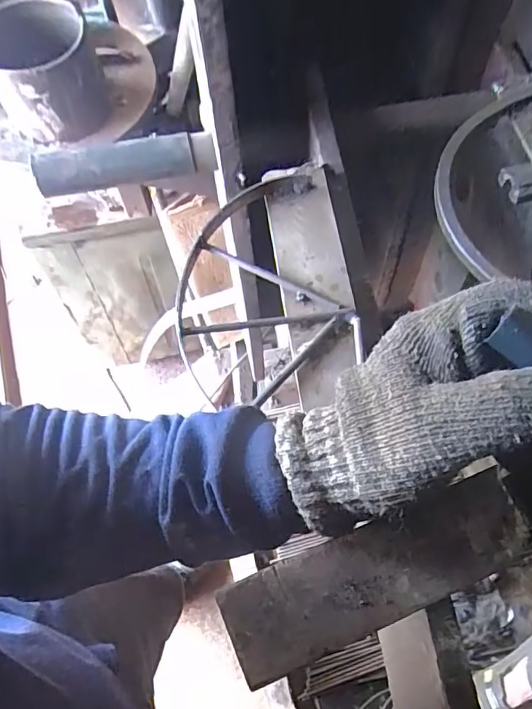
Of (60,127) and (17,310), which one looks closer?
(60,127)

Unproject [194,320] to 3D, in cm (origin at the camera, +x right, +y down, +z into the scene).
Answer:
(-11.8, -4.9, 88.4)

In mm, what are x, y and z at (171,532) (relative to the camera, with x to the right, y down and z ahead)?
(-49, 93, 252)

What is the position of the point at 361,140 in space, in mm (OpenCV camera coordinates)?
(96, -203, 527)

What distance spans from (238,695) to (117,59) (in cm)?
116.7

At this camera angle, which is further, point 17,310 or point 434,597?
point 17,310

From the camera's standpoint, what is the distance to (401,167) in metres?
0.58

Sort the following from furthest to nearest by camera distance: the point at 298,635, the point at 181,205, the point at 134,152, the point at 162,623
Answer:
the point at 181,205 → the point at 162,623 → the point at 134,152 → the point at 298,635

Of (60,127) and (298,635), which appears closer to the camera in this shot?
(298,635)

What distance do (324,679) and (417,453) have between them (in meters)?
0.69

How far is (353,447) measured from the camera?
20.7 centimetres

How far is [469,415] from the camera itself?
0.18 meters

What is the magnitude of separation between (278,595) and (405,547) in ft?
0.23

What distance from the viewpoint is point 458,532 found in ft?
0.79

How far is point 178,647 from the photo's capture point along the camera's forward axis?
3.568 ft

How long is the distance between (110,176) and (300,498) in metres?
0.36

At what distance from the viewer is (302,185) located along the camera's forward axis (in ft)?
1.33

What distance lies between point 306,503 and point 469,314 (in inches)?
4.20

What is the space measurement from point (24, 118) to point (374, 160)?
1.212 feet

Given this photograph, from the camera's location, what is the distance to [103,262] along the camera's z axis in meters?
1.10

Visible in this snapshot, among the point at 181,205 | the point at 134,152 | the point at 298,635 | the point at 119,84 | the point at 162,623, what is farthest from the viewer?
the point at 181,205

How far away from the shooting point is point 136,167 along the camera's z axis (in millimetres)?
480

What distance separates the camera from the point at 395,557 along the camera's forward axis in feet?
0.78
